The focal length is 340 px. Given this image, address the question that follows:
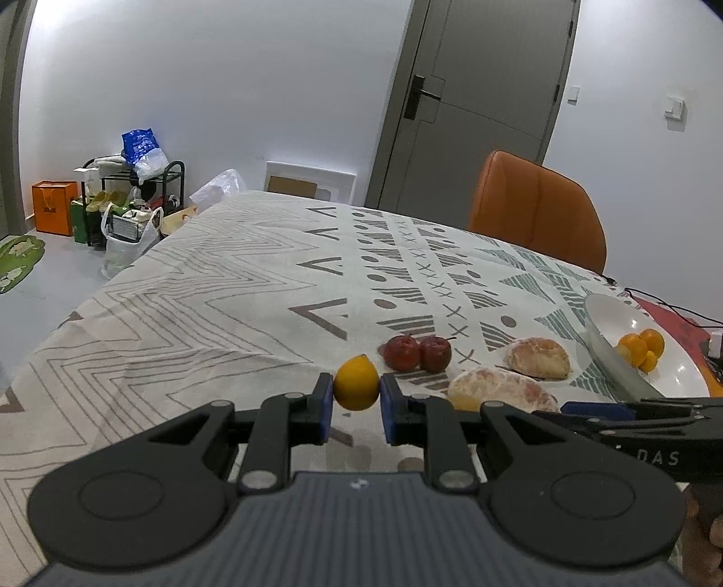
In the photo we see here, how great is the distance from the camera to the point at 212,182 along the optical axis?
55.89 inches

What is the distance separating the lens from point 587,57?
1053mm

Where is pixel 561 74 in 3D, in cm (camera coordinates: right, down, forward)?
(110.1, -123.5, 125.5)

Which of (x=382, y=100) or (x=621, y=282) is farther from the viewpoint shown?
(x=382, y=100)

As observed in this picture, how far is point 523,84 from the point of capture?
4.353 ft

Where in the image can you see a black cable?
[669, 307]

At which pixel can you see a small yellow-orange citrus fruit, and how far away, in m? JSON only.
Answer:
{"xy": [357, 383], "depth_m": 0.144}

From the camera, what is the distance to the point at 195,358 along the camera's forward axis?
187 millimetres

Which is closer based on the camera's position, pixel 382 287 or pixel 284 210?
pixel 382 287

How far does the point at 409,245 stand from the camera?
411 mm

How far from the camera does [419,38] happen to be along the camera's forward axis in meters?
1.23

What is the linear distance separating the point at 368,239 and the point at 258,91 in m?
1.45

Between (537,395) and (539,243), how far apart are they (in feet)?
2.47

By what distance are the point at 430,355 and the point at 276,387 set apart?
0.10 m

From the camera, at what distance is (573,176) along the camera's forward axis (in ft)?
4.22

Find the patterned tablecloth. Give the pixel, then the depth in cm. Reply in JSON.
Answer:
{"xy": [226, 294], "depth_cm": 24.4}

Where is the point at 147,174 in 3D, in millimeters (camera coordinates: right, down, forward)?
(-1050, -631, 1345)

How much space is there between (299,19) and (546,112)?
4.447 ft

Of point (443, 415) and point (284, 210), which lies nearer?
point (443, 415)

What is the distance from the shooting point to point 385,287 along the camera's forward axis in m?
0.30

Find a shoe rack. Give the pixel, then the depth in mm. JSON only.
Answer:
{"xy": [136, 199], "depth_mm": 1421}
